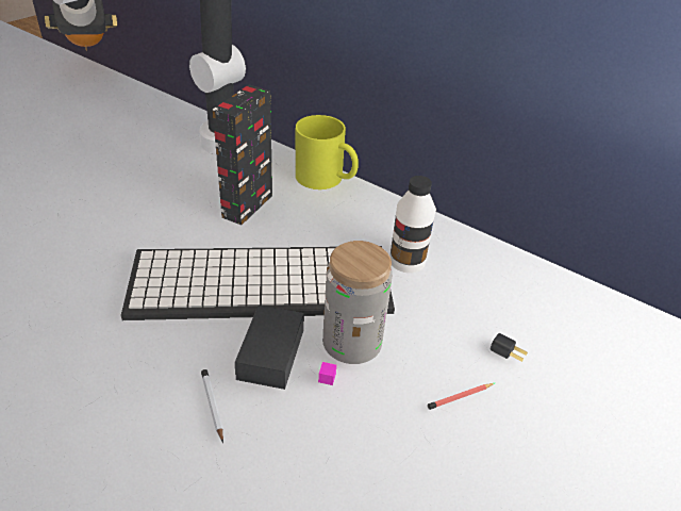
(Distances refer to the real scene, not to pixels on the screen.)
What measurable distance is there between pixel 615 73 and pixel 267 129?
1.869 ft

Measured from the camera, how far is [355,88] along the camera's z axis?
1339 mm

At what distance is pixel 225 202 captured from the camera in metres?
0.963

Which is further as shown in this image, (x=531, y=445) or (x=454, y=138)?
(x=454, y=138)

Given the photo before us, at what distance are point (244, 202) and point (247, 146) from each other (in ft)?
0.305

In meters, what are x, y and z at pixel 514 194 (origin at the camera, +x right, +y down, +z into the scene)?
(0.346, -0.122, 1.245)

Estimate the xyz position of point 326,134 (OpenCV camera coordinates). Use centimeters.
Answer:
(-2.5, -20.8, 107.9)

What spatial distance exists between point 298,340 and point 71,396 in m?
0.271

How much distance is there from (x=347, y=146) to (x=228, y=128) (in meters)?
0.220

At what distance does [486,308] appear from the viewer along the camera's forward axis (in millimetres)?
871

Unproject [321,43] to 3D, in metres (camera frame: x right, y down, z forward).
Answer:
(-0.039, -0.450, 1.329)

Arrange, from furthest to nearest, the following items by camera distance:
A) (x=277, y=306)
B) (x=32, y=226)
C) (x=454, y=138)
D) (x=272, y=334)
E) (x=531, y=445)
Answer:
(x=454, y=138) > (x=32, y=226) > (x=277, y=306) > (x=272, y=334) > (x=531, y=445)

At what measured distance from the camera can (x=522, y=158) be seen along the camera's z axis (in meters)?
1.192

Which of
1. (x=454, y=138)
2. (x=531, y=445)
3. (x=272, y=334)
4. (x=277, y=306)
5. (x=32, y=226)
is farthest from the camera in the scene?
(x=454, y=138)

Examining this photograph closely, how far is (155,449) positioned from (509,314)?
0.488m

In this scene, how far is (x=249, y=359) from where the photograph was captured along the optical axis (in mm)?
736

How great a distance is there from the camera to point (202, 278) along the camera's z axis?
859 millimetres

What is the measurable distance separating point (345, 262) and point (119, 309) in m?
0.329

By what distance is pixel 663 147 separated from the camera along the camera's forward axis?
3.384 feet

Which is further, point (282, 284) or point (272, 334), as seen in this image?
point (282, 284)

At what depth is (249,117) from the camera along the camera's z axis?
888 mm

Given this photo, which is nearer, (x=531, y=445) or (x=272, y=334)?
(x=531, y=445)

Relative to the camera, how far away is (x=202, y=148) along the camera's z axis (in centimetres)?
113.8
